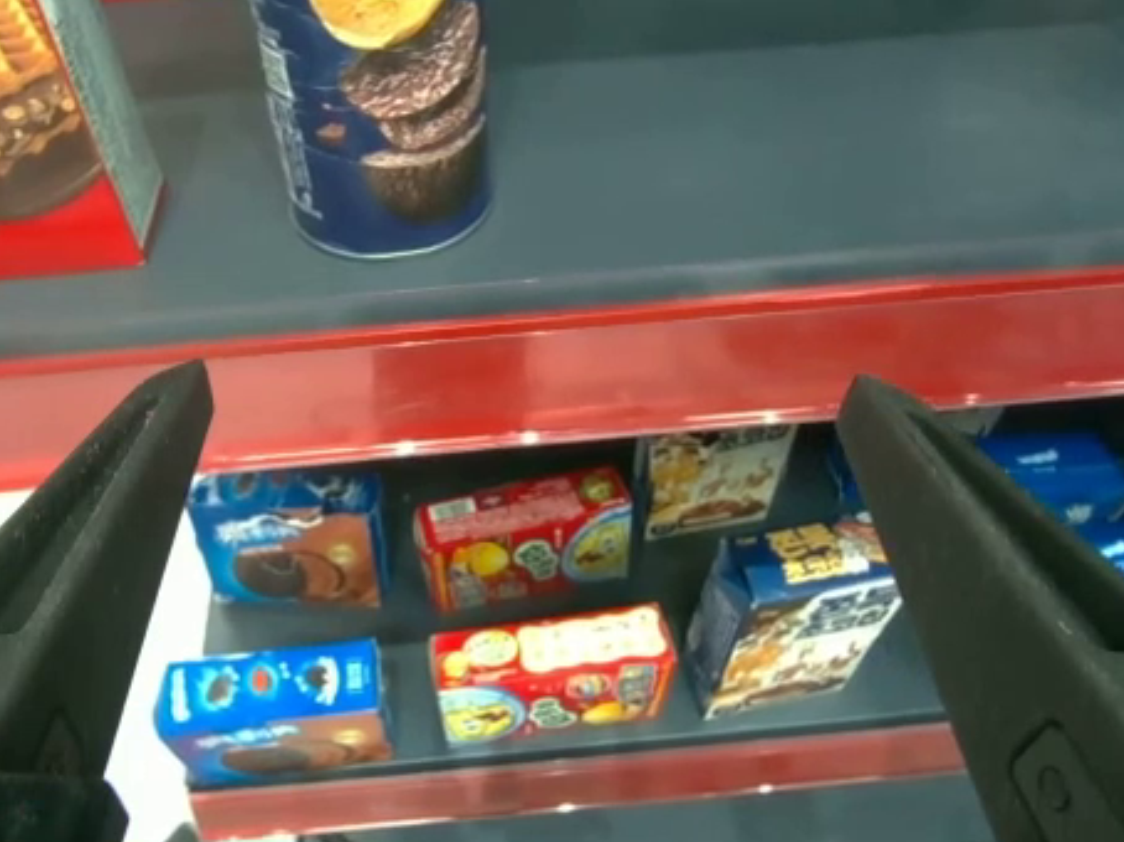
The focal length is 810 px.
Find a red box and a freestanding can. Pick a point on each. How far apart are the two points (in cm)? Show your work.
Red box: at (563, 672), depth ≈ 43.8 cm
Freestanding can: at (375, 53), depth ≈ 18.1 cm
Gap in the image plane ≈ 22.4 cm
Depth gap = 43.8 - 18.1 = 25.7 cm
Total distance = √(gap in the image plane² + depth gap²) = √(22.4² + 25.7²) = 34.1 cm
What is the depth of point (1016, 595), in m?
0.085
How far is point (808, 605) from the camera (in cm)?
40.2
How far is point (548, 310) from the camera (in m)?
0.216
